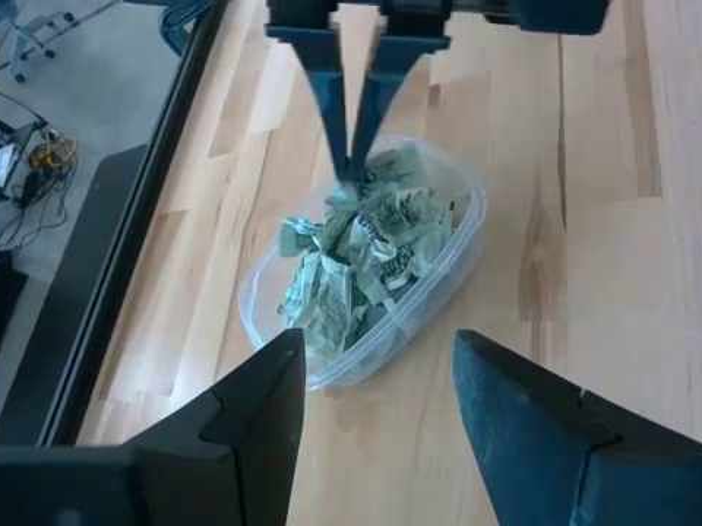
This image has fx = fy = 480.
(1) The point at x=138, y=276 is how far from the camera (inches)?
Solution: About 16.4 inches
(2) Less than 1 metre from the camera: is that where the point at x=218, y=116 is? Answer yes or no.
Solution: Yes
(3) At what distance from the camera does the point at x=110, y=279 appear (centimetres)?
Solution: About 40.9 centimetres
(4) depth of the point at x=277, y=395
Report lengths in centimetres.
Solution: About 7.6 centimetres
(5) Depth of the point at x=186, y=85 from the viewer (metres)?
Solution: About 0.492 metres
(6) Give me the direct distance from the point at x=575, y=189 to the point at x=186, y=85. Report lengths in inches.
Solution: About 15.9 inches
